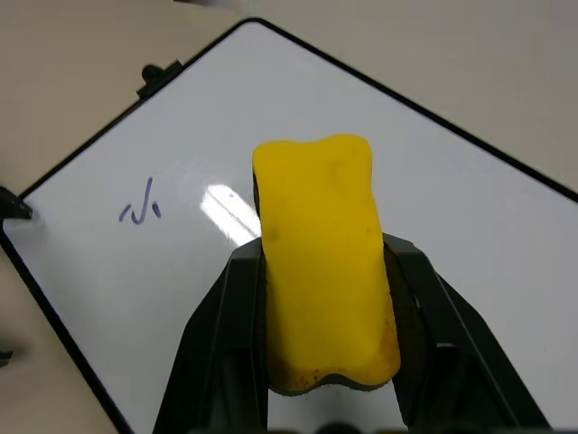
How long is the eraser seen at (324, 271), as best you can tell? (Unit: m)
~0.062 metres

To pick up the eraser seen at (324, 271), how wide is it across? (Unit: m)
~0.028 metres

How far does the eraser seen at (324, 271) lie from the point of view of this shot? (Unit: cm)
~8.1 centimetres

